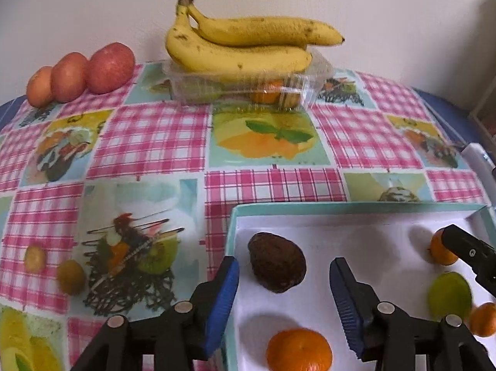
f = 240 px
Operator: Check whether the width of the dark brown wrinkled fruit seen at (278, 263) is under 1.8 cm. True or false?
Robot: False
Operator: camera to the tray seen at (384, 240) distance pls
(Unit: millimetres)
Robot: Its depth is about 193 mm.
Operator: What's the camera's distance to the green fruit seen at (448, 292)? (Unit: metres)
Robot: About 0.143 m from the camera.
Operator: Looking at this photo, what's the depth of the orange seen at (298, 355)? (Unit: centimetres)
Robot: Roughly 10.8 cm.
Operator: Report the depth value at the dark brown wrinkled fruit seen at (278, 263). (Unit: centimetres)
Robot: 14.1 cm.
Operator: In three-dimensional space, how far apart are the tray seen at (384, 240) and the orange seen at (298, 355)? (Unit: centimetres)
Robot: 12.7 cm
